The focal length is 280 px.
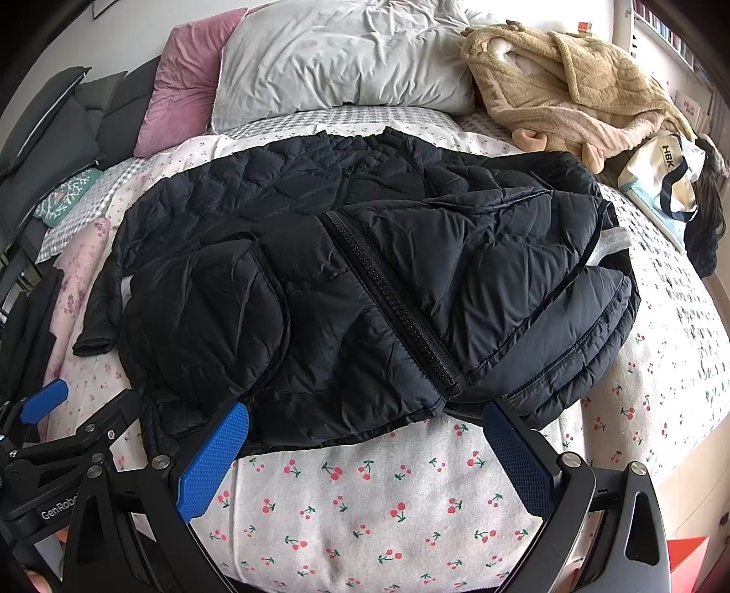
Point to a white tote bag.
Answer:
(666, 178)

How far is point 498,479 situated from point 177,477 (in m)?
0.205

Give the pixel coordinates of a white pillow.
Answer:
[338,55]

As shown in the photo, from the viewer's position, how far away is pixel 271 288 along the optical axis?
0.170 m

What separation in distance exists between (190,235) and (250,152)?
0.627 feet

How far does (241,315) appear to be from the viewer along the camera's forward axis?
172mm

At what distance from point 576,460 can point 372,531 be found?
0.526 feet

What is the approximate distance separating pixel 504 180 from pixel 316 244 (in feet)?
0.756

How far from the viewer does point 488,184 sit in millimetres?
264

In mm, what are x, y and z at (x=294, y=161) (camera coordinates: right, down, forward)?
(-119, -262, 415)

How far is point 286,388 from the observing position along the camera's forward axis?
16.7 cm

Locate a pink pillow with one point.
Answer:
(183,73)

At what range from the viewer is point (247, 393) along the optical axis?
0.578ft

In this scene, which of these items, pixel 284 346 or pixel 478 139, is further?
pixel 478 139

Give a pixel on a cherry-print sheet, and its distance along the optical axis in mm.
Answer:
[365, 516], 165 mm

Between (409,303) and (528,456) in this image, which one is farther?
(409,303)

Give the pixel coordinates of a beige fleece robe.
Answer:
[570, 87]

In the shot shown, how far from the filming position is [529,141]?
440 millimetres

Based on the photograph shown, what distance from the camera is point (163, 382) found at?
22.5 cm

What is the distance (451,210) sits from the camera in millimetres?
154

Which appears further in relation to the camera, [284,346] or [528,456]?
[284,346]

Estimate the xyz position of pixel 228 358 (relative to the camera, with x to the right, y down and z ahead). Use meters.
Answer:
(-0.093, 0.029, 0.175)
